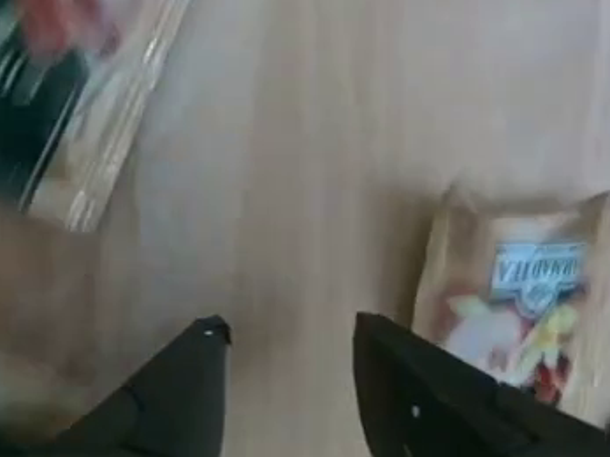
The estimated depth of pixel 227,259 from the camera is 104 mm.
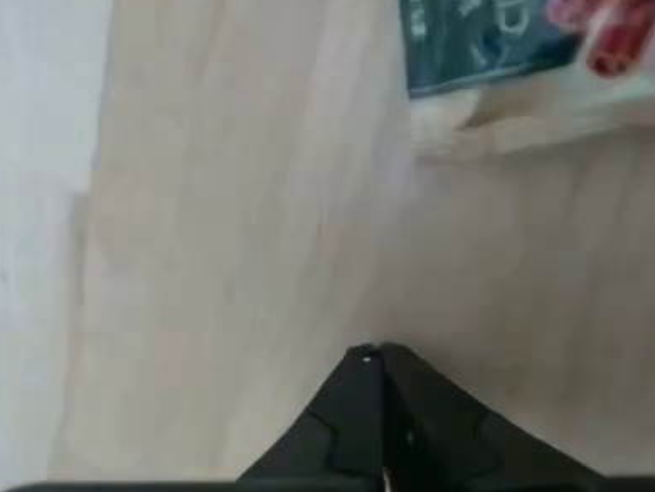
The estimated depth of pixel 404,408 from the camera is 79 mm.
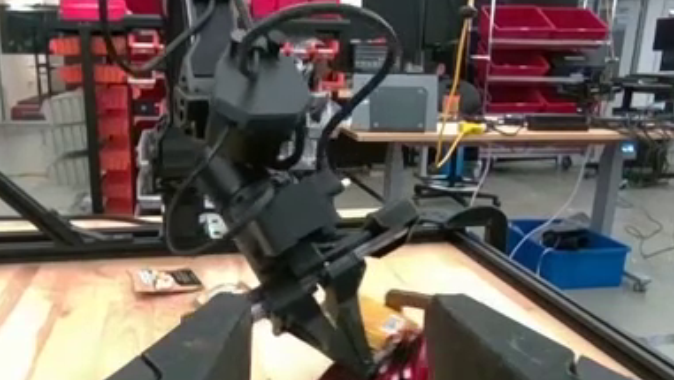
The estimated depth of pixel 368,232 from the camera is 404 mm.
